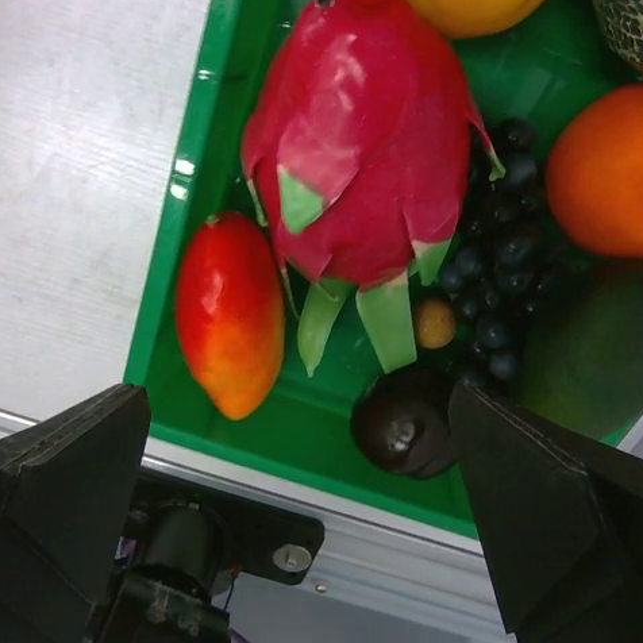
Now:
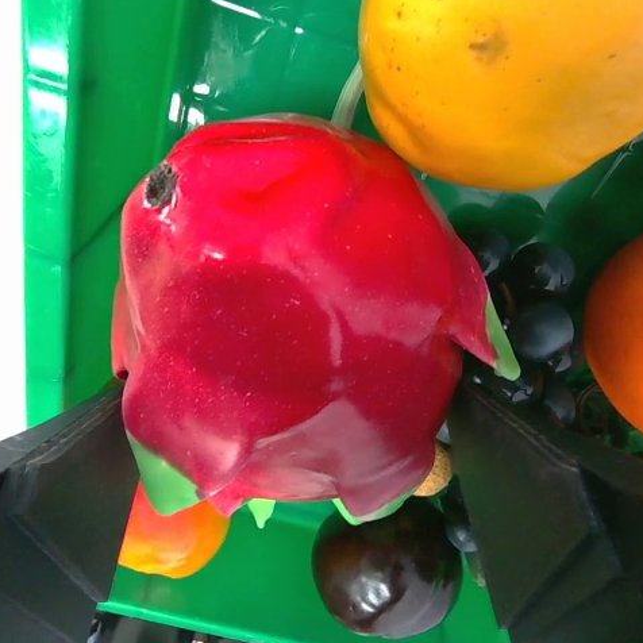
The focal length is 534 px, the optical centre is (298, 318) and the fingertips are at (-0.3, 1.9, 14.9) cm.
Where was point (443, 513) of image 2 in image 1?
[453, 374]
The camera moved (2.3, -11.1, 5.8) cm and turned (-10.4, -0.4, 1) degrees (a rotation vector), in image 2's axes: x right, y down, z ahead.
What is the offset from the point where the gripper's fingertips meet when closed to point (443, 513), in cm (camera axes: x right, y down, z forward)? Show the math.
In image 1: (453, 374)
Lens distortion: small
Without the rotation = (453, 374) rotated by (10.4, 0.4, -1) degrees = (457, 274)
Disparity in y = 274 - 513 = -239 px
Pixels from centre = 274 - 318 = -44 px
Depth = (focal length * move down - pixels from centre * move ahead) / disparity = (534 * (-11.1) - (-44) * 5.8) / (-239) = (-5927.4 - (-255.2)) / (-239) = -5672.2 / (-239) = 23.7 cm
Right of the camera = (x - centre x) * depth / focal length = (443 - 298) * 23.7 / 534 = 6.4 cm
Down from the camera = (y - centre y) * depth / focal length = (513 - 318) * 23.7 / 534 = 8.7 cm
Offset = (right, down, depth) - fingertips = (6.4, 8.7, 23.7) - (-0.3, 1.9, 14.9) = (6.7, 6.8, 8.8) cm
Would the fingertips close on that exact spot? no
